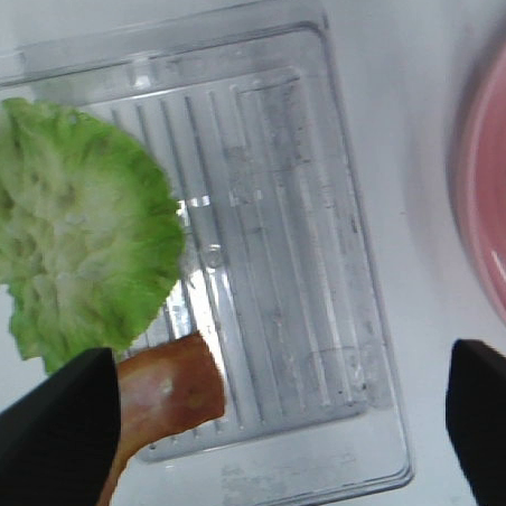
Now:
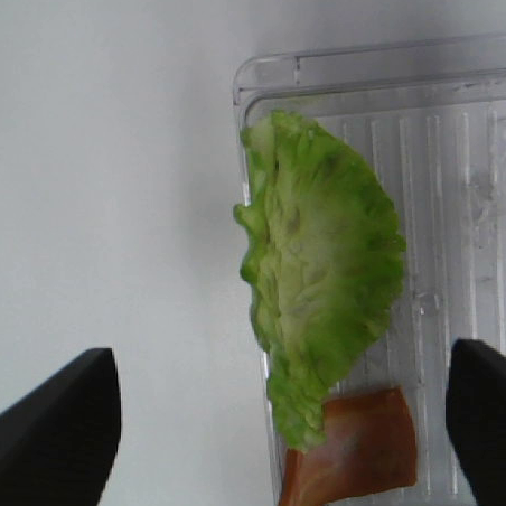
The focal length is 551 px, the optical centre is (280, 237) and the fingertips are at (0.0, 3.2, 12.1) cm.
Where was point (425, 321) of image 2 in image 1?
[214, 273]
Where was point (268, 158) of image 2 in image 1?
[3, 138]
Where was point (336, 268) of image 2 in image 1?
[122, 234]
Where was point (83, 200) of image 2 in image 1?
out of view
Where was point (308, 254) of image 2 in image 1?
[91, 224]
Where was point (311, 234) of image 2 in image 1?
[92, 207]
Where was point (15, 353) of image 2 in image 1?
out of view
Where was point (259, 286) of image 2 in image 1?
out of view
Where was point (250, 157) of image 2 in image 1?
out of view
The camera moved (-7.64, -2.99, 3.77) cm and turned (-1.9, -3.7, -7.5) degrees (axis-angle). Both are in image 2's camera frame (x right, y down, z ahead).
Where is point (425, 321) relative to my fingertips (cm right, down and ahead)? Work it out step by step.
Match in image 1: (214, 273)
Lens distortion: small
Without the rotation = (214, 273) rotated by (1.9, 3.7, 7.5) degrees = (247, 248)
Parallax in x = 247 - 425 = -178 px
Pixels from centre = 247 - 280 = -33 px
Depth = (focal length * move right - pixels from centre * move ahead) / parallax = (551 * (-7.64) - (-33) * 3.77) / (-178) = (-4209.64 - (-124.41)) / (-178) = -4085.23 / (-178) = 23.0 cm
Right of the camera = (x - centre x) * depth / focal length = (425 - 280) * 23.0 / 551 = 6.1 cm
Down from the camera = (y - centre y) * depth / focal length = (321 - 237) * 23.0 / 551 = 3.5 cm
From the fingertips = (right, down, depth) - fingertips = (6.1, 3.5, 23.0) - (0.0, 3.2, 12.1) = (6.1, 0.3, 10.9) cm
Is that point where the fingertips would close? no
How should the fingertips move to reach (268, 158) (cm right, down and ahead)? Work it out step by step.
Match in image 1: (3, 138)
Lens distortion: small
Without the rotation = (3, 138) rotated by (1.9, 3.7, 7.5) degrees = (60, 90)
Parallax in x = 60 - 268 = -208 px
Pixels from centre = 60 - 280 = -220 px
Depth = (focal length * move right - pixels from centre * move ahead) / parallax = (551 * (-7.64) - (-220) * 3.77) / (-208) = (-4209.64 - (-829.4)) / (-208) = -3380.24 / (-208) = 16.3 cm
Right of the camera = (x - centre x) * depth / focal length = (268 - 280) * 16.3 / 551 = -0.4 cm
Down from the camera = (y - centre y) * depth / focal length = (158 - 237) * 16.3 / 551 = -2.3 cm
From the fingertips = (right, down, depth) - fingertips = (-0.4, -2.3, 16.3) - (0.0, 3.2, 12.1) = (-0.4, -5.5, 4.2) cm
Is that point where the fingertips would close? no
